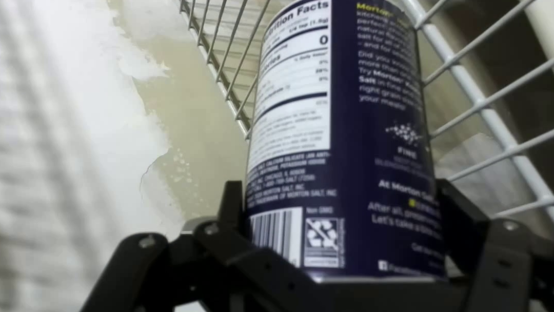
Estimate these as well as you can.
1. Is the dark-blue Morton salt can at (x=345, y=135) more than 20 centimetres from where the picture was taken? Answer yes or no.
No.
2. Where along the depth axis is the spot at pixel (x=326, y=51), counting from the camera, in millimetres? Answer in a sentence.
The spot at pixel (x=326, y=51) sits 149 millimetres from the camera.
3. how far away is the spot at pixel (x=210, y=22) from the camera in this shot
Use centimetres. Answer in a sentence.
The distance between the lens and the spot at pixel (x=210, y=22) is 40.8 centimetres.
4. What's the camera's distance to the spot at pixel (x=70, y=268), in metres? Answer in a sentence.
The camera is separated from the spot at pixel (x=70, y=268) by 0.326 metres.
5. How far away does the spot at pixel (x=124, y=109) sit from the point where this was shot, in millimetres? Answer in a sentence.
The estimated depth of the spot at pixel (x=124, y=109) from the camera is 399 millimetres.
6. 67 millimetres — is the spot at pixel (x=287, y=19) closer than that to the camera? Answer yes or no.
No.
